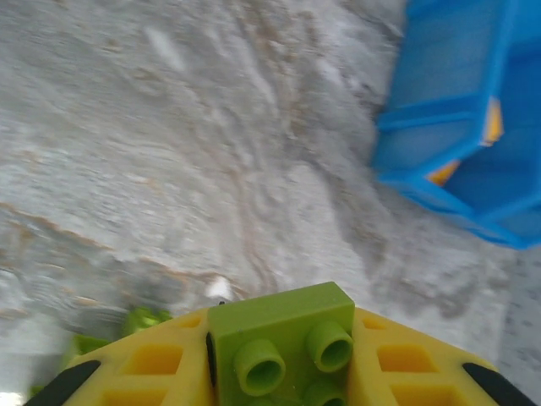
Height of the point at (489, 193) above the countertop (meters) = 0.065
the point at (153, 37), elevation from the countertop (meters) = 0.000
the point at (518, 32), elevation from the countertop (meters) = 0.072
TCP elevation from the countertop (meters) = 0.161
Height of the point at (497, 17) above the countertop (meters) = 0.104
